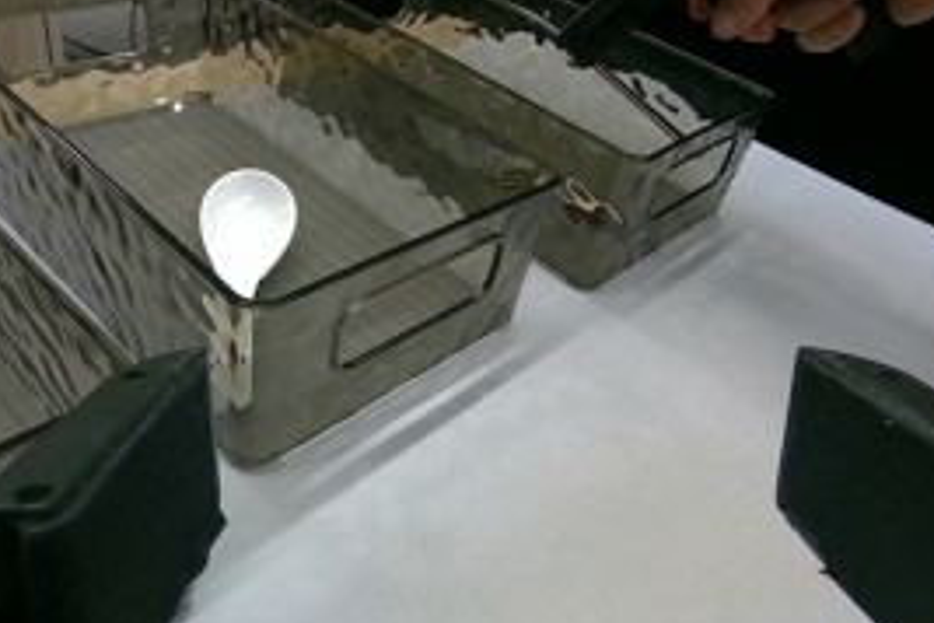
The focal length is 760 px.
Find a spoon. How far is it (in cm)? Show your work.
Location: (246, 211)
Opposite edges: (203, 197), (280, 252)
Size in pixels = √((280 − 203)² + (252 − 197)²) = 95 px
True size ≈ 4.5 cm
Distance = focal length × true size ÷ size in pixels = 760 × 4.5 ÷ 95 = 36.0 cm
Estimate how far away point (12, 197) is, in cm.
31.8
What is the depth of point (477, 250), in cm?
29.2
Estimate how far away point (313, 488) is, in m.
0.26
